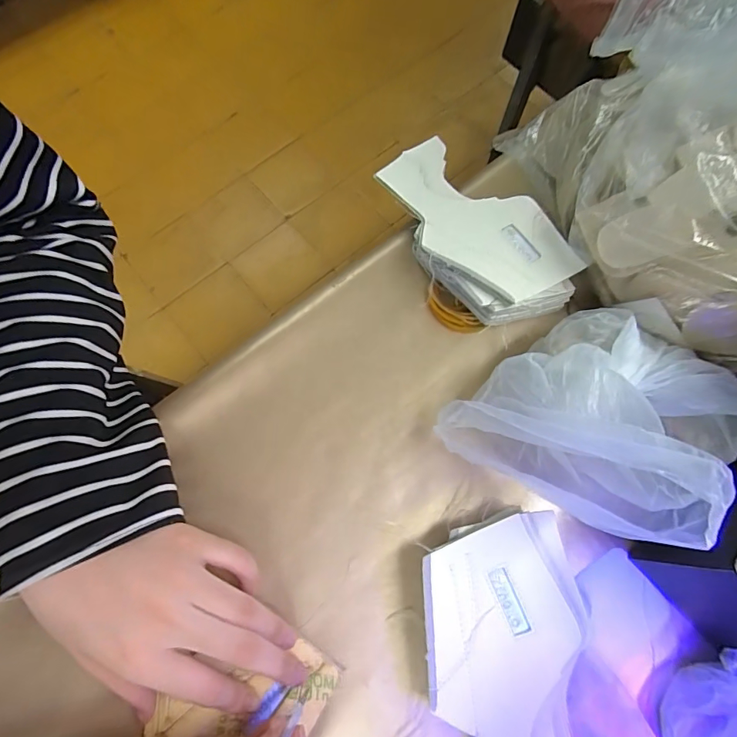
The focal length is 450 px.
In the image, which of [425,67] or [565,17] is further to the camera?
[425,67]

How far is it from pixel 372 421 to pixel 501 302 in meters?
0.124

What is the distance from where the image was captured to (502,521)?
0.883 feet

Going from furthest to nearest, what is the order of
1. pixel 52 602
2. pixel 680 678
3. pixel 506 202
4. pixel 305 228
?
1. pixel 305 228
2. pixel 506 202
3. pixel 680 678
4. pixel 52 602

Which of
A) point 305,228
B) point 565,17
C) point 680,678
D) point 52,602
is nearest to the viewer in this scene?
point 52,602

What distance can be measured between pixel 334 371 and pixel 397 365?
0.157 feet

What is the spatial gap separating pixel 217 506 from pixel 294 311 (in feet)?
0.502

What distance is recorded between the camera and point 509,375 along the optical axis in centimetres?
28.4

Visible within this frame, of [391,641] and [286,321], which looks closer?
[391,641]

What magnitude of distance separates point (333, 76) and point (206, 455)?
1.287 meters

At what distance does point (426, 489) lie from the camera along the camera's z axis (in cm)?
31.2

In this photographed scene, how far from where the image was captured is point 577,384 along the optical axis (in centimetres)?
25.2

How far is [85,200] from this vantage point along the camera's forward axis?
303 millimetres

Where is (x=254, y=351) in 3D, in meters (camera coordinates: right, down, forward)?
(-0.087, -0.013, 0.345)

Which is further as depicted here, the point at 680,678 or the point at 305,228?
the point at 305,228

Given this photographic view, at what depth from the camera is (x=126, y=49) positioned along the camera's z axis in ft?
4.312

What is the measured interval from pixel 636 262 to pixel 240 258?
103.2 cm

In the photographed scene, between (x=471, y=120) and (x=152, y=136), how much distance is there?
0.863 meters

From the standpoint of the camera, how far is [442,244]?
331 mm

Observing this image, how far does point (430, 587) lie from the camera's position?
0.853 ft

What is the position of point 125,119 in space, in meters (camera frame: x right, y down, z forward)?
(-0.639, -0.655, 1.188)

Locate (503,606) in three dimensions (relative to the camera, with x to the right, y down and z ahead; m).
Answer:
(0.077, 0.135, 0.258)

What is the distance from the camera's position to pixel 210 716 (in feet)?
0.867
